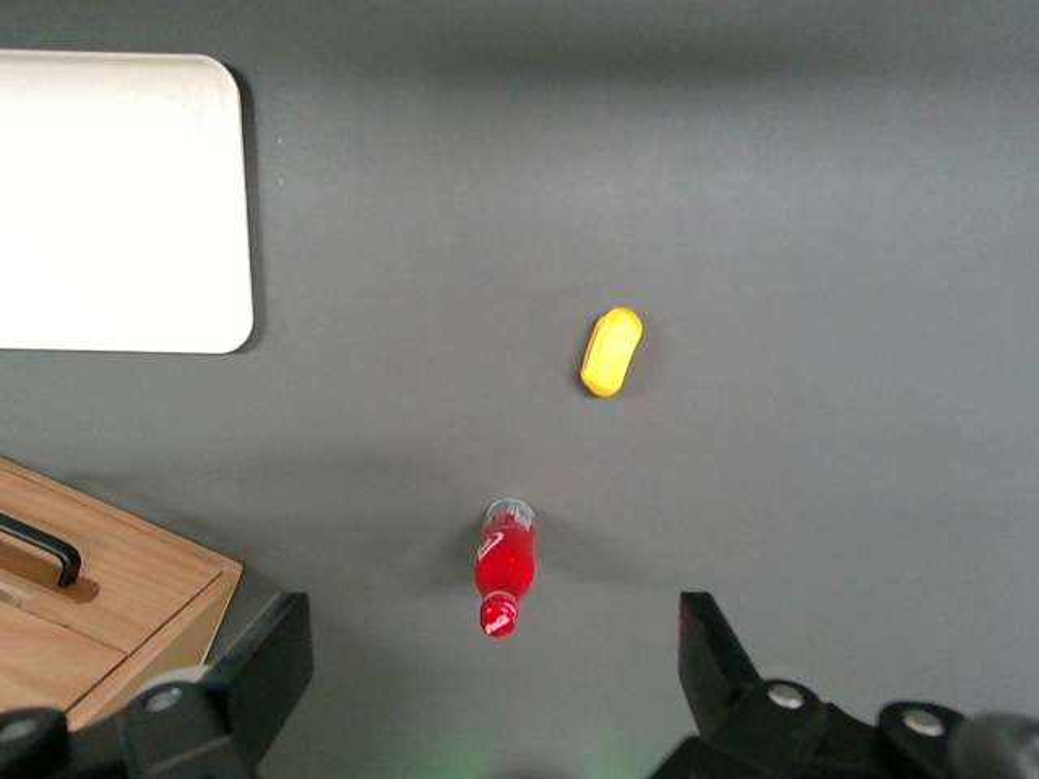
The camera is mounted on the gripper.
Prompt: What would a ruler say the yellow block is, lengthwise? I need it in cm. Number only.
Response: 8.3

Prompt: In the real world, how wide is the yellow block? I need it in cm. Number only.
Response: 4.0

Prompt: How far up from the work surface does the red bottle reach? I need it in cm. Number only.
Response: 19.3

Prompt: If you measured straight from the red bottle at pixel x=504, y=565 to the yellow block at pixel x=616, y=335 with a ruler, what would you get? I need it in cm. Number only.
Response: 22.3

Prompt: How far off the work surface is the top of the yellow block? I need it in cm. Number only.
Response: 4.7

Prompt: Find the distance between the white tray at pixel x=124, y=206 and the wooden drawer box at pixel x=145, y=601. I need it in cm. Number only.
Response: 36.2

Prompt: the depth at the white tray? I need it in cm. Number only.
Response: 58.0

